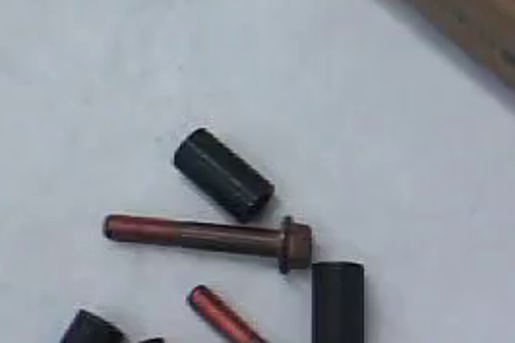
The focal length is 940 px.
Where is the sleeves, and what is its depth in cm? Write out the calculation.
Pixel: (337, 311)
Endpoints: (312, 314), (364, 314)
Size in the image = 364 - 312 = 52 px
True size ≈ 1.7 cm
Distance from the camera = focal length · true size / size in the image = 940 · 1.7 / 52 = 30.7 cm
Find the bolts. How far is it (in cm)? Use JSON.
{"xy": [206, 239], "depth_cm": 33.5}
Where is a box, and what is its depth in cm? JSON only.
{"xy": [512, 64], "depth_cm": 32.7}
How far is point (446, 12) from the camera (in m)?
0.333
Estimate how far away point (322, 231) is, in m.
0.343
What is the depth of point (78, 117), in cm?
36.4
